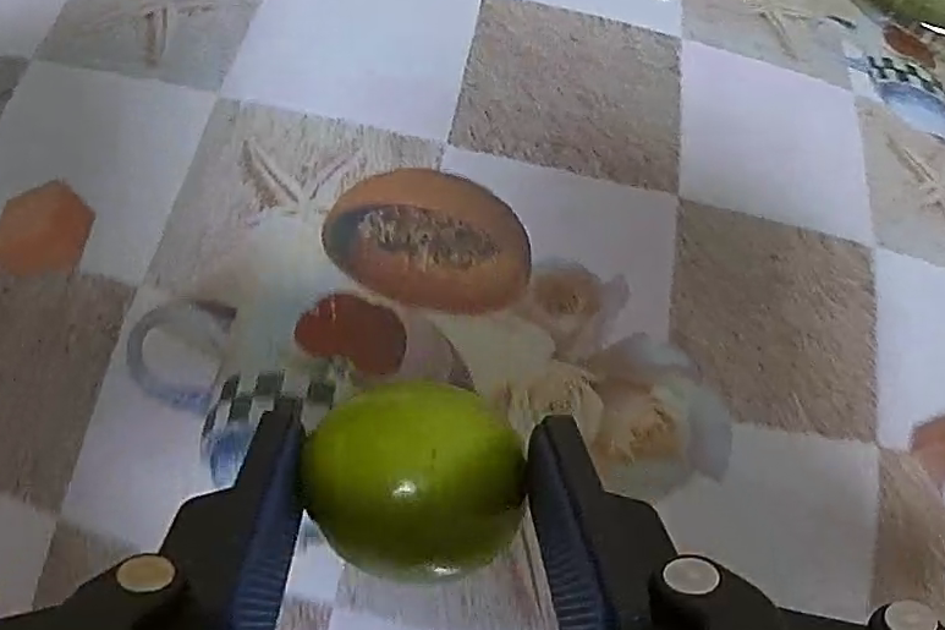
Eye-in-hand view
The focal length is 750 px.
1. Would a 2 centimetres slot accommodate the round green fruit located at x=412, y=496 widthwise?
no
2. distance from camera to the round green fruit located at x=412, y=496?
I'd estimate 10.3 centimetres.
